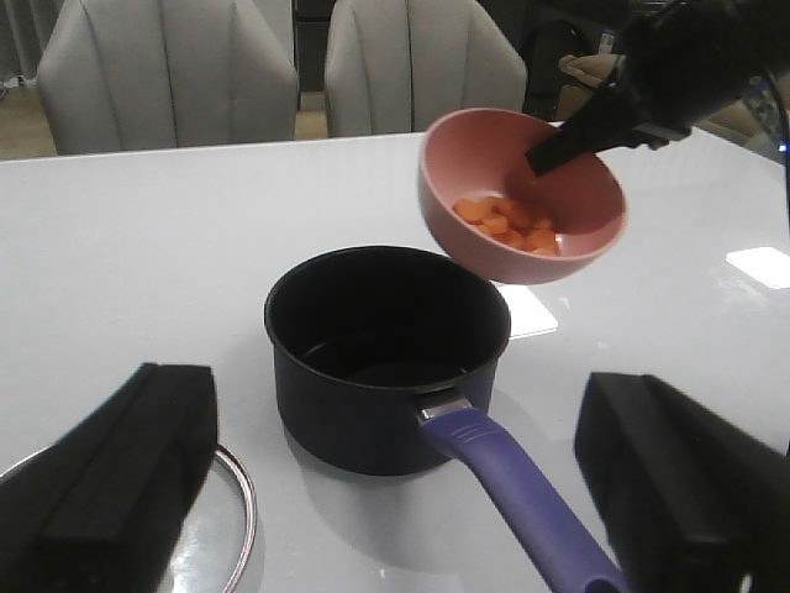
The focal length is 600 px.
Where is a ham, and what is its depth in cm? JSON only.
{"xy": [509, 224], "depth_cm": 40.4}
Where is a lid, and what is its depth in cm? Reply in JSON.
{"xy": [228, 519], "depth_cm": 37.3}
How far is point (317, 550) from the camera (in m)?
0.36
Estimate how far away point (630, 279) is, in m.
0.64
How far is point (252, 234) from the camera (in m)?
0.68
